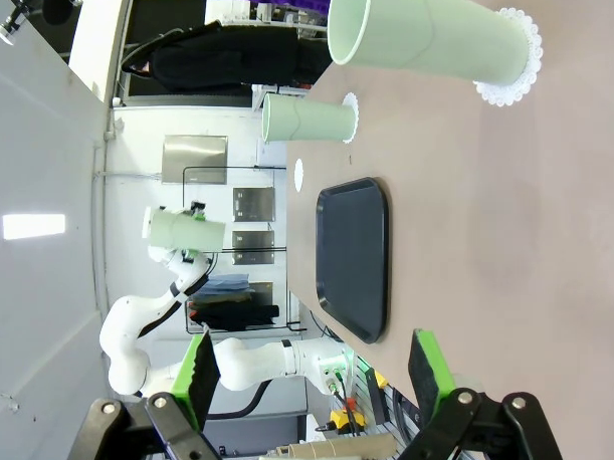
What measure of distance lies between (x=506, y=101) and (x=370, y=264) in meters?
0.35

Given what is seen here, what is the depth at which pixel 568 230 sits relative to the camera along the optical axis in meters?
0.23

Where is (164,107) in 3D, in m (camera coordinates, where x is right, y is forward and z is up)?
(-1.802, 4.211, 1.551)

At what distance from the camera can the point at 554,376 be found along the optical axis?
227mm

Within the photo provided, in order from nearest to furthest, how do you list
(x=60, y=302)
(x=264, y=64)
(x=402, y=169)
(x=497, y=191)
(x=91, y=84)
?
(x=497, y=191) < (x=402, y=169) < (x=264, y=64) < (x=60, y=302) < (x=91, y=84)

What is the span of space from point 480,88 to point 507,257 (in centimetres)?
16.6

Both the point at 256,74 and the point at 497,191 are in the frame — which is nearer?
the point at 497,191

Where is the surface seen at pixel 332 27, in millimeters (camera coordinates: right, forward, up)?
(21, 274, 170)

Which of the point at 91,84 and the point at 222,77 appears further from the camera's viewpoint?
the point at 91,84

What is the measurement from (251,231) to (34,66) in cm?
304.5

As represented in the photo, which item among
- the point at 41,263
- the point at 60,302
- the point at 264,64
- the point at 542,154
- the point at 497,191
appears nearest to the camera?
the point at 542,154

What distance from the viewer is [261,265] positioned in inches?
173.99

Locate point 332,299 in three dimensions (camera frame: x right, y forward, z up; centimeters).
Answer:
(5.3, 76.7, -14.9)

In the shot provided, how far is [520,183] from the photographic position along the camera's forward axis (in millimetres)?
275

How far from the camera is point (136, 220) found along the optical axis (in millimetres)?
4084

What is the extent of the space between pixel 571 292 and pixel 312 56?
2.47 metres

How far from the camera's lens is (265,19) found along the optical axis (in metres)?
3.03

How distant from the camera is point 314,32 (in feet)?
10.24

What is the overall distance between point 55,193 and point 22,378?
1663 mm

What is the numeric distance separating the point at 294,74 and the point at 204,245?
1.96 metres

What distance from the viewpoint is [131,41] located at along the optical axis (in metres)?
3.89

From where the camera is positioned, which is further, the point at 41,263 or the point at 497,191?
the point at 41,263

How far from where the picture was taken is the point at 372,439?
76.1 centimetres
